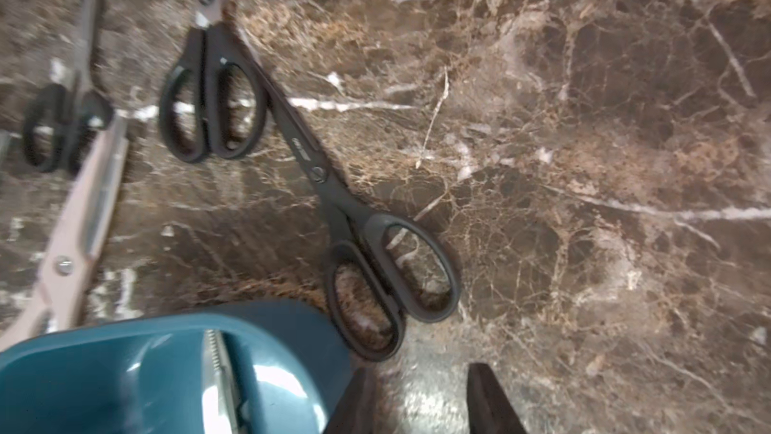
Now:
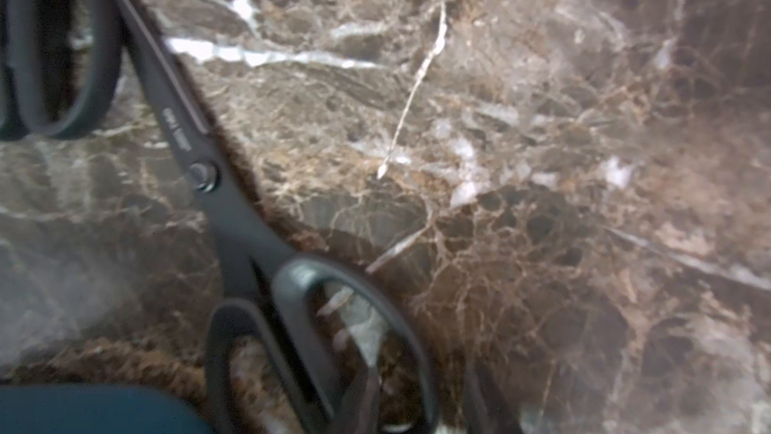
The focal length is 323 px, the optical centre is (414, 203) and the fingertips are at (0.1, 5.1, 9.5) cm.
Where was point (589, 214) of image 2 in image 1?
[532, 178]
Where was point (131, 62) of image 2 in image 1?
[270, 113]
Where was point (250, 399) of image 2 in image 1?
[346, 305]
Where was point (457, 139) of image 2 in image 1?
[459, 144]
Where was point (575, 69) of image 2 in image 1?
[518, 102]
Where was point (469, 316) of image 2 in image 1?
[472, 241]
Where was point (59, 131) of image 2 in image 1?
[234, 155]
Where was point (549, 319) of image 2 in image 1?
[516, 238]
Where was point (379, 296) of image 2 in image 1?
[423, 232]
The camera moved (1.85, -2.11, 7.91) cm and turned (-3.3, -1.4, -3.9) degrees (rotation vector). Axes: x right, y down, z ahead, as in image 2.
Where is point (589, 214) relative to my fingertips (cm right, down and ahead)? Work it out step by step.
In image 1: (532, 178)
Lens distortion: small, but non-square pixels can throw off triangulation
Estimated depth ≈ 9.5 cm
Right of the camera = (x - centre x) * depth / focal length = (589 - 414) * 9.5 / 323 = 5.1 cm
Down from the camera = (y - centre y) * depth / focal length = (214 - 203) * 9.5 / 323 = 0.3 cm
Offset = (right, down, depth) - fingertips = (5.1, 0.3, 9.5) - (0.1, 5.1, 9.5) = (5.0, -4.8, 0.0) cm
Would closing now pinch that exact spot? no
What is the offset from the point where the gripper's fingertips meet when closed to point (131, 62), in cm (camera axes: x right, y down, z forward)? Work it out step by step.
In image 1: (270, 113)
Lens distortion: small
With the camera's turn undone = (270, 113) rotated by (3.3, 1.4, 3.9) degrees = (284, 84)
Parallax in x = 284 - 131 = 153 px
Pixels from centre = 284 - 414 = -130 px
Depth = (focal length * move right - pixels from centre * move ahead) / parallax = (323 * 1.85 - (-130) * 7.91) / 153 = (597.55 - (-1028.3)) / 153 = 1625.85 / 153 = 10.6 cm
Right of the camera ≈ -9.3 cm
Down from the camera ≈ -4.4 cm
Offset = (right, down, depth) - fingertips = (-9.3, -4.4, 10.6) - (0.1, 5.1, 9.5) = (-9.4, -9.5, 1.1) cm
Would closing now pinch that exact spot? no
